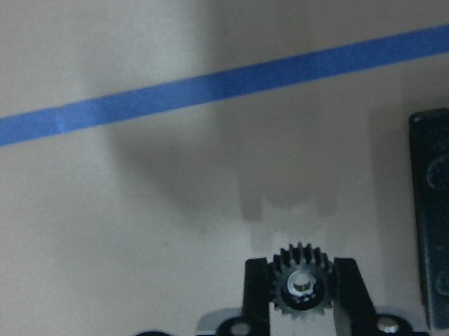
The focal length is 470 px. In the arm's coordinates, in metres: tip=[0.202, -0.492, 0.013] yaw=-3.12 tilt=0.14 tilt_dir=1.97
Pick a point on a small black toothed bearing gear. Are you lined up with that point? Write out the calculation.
Small black toothed bearing gear: pixel (303, 288)
Going straight down, the gripper lands at: (300, 287)
Offset right in the picture: about 0.000 m
Offset up in the picture: about 0.004 m
Picture right, in the arm's axes = (cos(yaw), sin(yaw)) = (cos(-3.12), sin(-3.12)) = (-1.000, -0.022)
Picture up, in the arm's axes = (-sin(yaw), cos(yaw)) = (0.022, -1.000)
Move = offset right * picture right + offset up * picture up = 0.000 * (-1.000, -0.022) + 0.004 * (0.022, -1.000) = (0.000, -0.004) m
Target = tip + move = (0.202, -0.492) + (0.000, -0.004) = (0.202, -0.496) m
Length of the move = sqrt(0.000^2 + (-0.004)^2) = 0.004 m
Lined up (within 0.02 m)? 0.004 < 0.02, so yes
